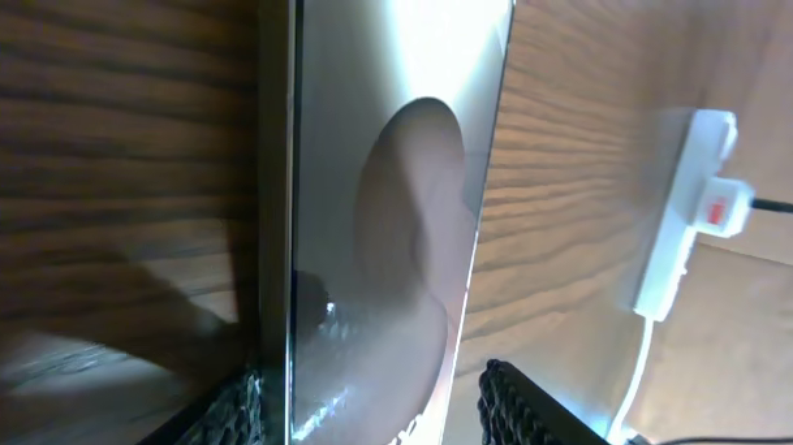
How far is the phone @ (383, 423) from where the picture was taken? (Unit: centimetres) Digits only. 11
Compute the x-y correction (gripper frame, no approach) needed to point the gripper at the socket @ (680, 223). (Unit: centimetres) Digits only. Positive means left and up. (-28, -9)
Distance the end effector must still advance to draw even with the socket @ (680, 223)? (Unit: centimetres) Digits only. 29
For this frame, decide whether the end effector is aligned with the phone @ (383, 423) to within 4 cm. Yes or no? Yes.
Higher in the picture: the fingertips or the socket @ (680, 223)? The socket @ (680, 223).
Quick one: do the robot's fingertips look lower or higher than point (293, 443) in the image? Higher.
